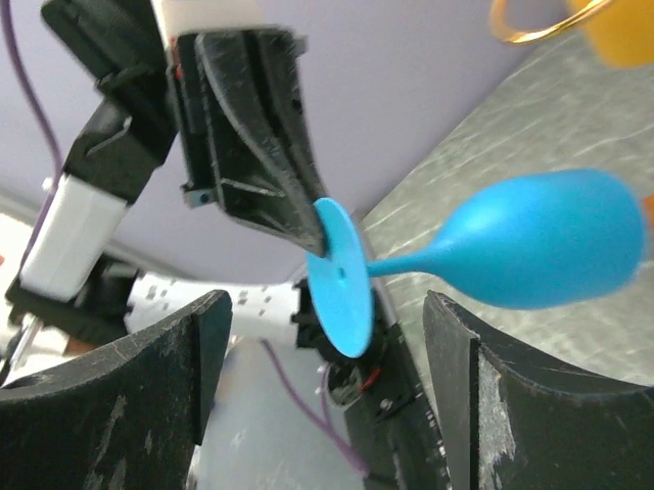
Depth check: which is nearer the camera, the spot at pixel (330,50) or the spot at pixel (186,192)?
spot at pixel (186,192)

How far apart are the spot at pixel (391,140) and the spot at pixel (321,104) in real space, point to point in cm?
13.6

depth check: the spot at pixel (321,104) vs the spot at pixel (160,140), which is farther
spot at pixel (321,104)

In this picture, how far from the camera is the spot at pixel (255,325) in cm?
51.9

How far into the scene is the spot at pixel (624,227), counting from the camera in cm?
22.3

